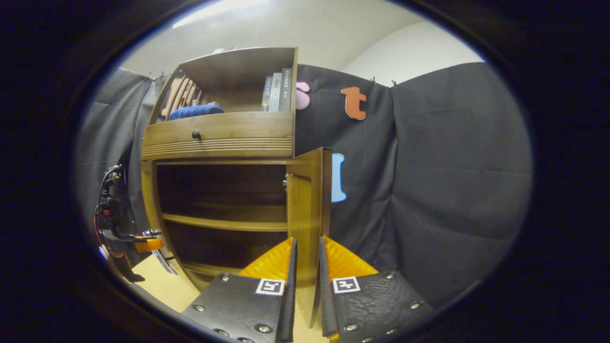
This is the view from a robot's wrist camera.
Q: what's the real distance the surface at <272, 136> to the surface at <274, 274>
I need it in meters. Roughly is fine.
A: The distance is about 0.38 meters.
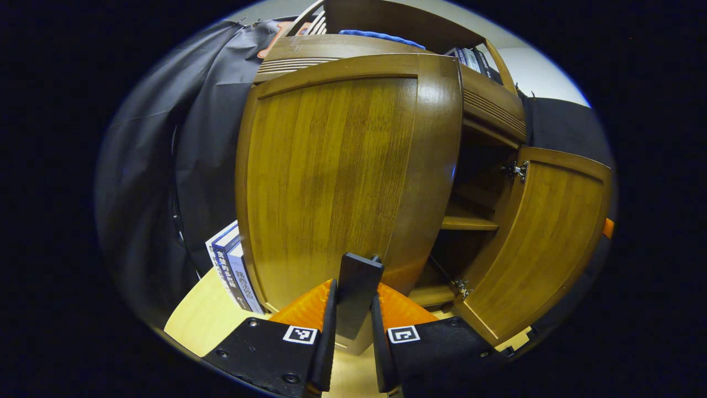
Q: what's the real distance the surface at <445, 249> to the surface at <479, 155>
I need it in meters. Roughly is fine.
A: The distance is about 0.34 meters.
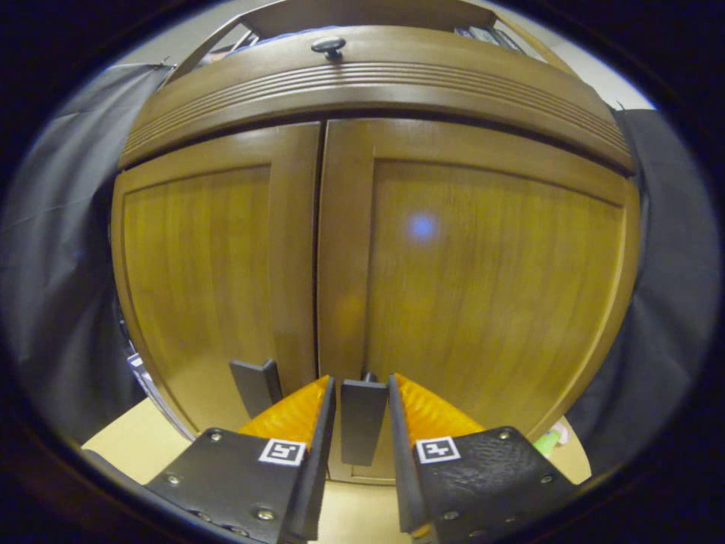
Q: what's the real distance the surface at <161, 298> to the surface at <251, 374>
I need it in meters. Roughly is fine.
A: The distance is about 0.14 meters.
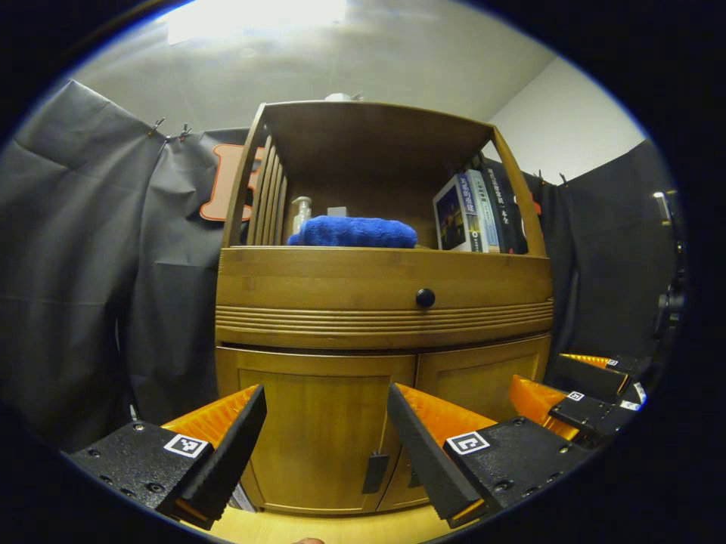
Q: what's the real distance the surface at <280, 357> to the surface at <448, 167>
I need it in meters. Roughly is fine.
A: The distance is about 0.71 meters.
